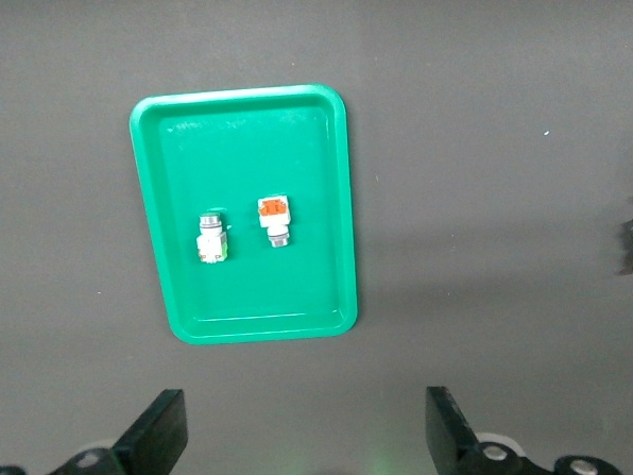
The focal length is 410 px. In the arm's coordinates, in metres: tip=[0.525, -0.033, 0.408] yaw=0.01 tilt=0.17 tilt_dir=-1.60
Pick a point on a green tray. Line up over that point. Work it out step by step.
Green tray: at (214, 151)
Spot straight below the gripper: (327, 227)
Gap right in the picture ≈ -0.145 m
Gap up in the picture ≈ 0.103 m
Picture right, in the arm's axes = (cos(yaw), sin(yaw)) = (cos(0.01), sin(0.01)) = (1.000, 0.010)
Picture up, in the arm's axes = (-sin(yaw), cos(yaw)) = (-0.010, 1.000)
Move = gap right · picture right + gap up · picture up = -0.145 · (1.000, 0.010) + 0.103 · (-0.010, 1.000) = (-0.146, 0.102) m
New position = tip + move = (0.525, -0.033) + (-0.146, 0.102) = (0.379, 0.069) m
Distance to move = √((-0.146)² + 0.102²) = 0.178 m
Lined up already (within 0.02 m)? 0.178 ≥ 0.02, so no
